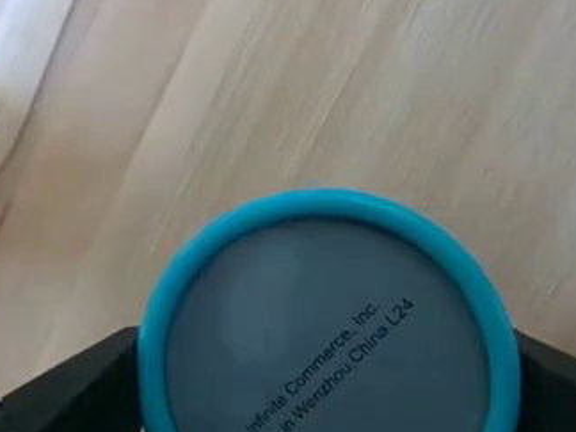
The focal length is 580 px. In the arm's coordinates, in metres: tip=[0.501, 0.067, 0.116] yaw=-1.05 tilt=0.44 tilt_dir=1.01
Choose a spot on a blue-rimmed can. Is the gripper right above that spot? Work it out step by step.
Blue-rimmed can: pixel (329, 352)
Going straight down, the gripper lands at: (319, 353)
Error right in the image ≈ 0.004 m
Error up in the image ≈ 0.002 m
Image right, in the arm's axes = (cos(yaw), sin(yaw)) = (cos(-1.05), sin(-1.05)) = (0.498, -0.867)
Image up, in the arm's axes = (-sin(yaw), cos(yaw)) = (0.867, 0.498)
Move = error right × image right + error up × image up = 0.004 × (0.498, -0.867) + 0.002 × (0.867, 0.498) = (0.004, -0.002) m
New position = tip + move = (0.501, 0.067) + (0.004, -0.002) = (0.505, 0.065) m
Length of the move = √(0.004² + (-0.002)²) = 0.004 m
Lined up (within 0.02 m)? 0.004 < 0.02, so yes
